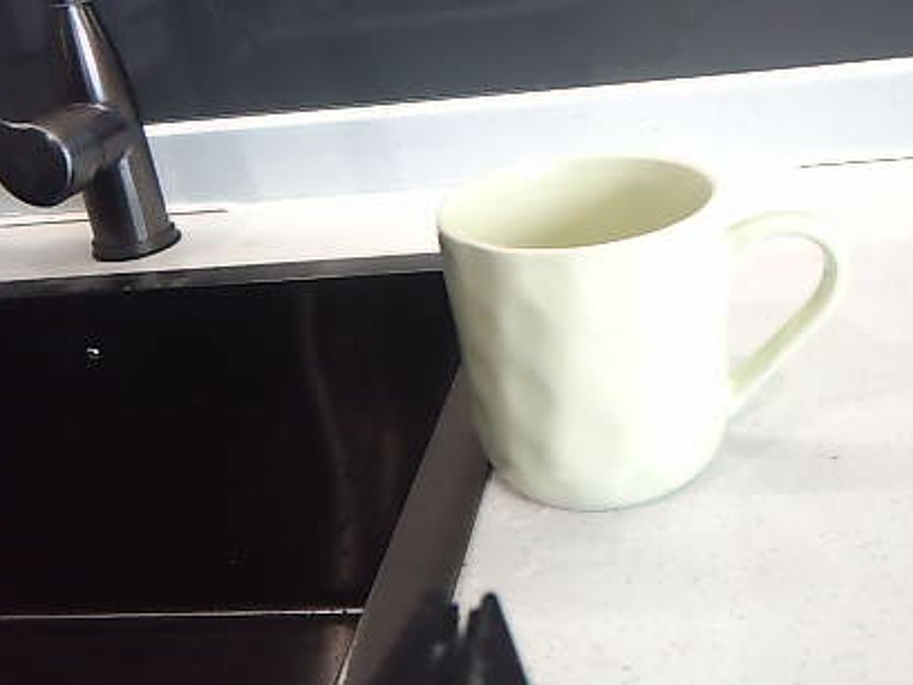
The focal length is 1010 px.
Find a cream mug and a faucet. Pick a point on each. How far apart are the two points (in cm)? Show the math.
Cream mug: at (587, 265), depth ≈ 26.6 cm
Faucet: at (86, 148), depth ≈ 53.4 cm
Offset in the image plane ≈ 26.1 cm
Depth offset = 53.4 - 26.6 = 26.8 cm
Total distance = √(offset in the image plane² + depth offset²) = √(26.1² + 26.8²) = 37.4 cm
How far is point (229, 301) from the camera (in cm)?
49.5
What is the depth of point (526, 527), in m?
0.314
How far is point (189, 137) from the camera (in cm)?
63.3
